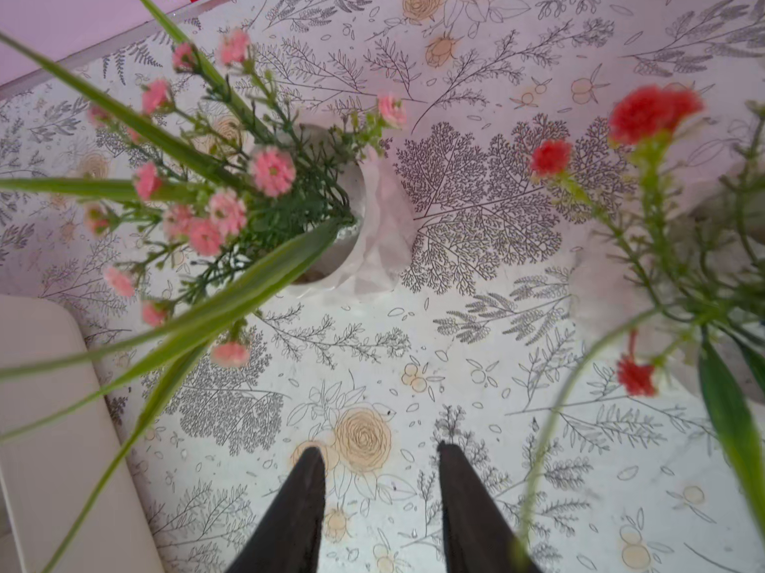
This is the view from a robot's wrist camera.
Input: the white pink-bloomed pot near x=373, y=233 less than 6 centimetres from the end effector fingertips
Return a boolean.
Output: false
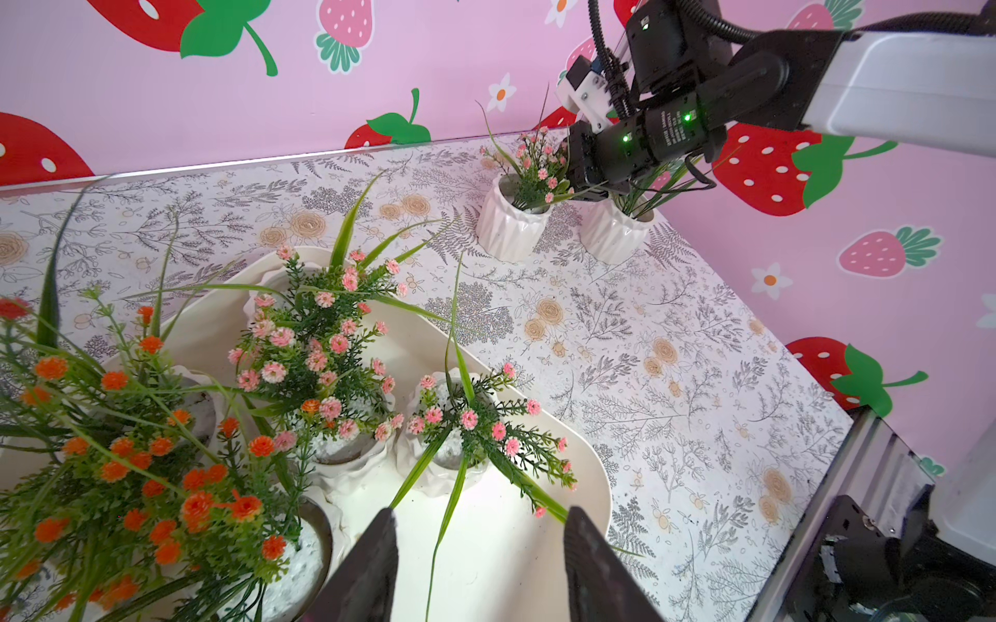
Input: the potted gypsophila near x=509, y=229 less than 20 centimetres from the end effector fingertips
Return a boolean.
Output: false
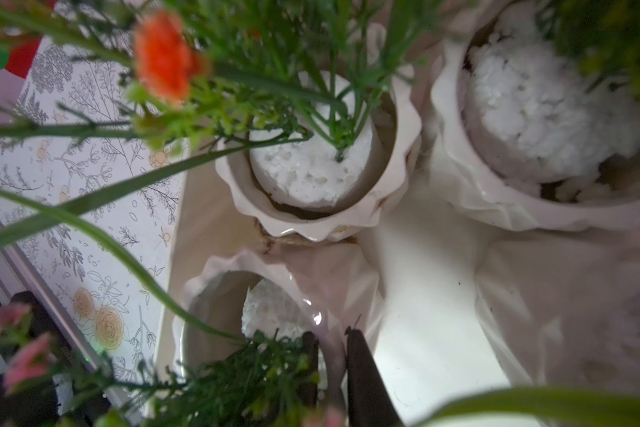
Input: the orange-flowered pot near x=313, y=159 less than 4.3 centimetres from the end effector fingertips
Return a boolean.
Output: false
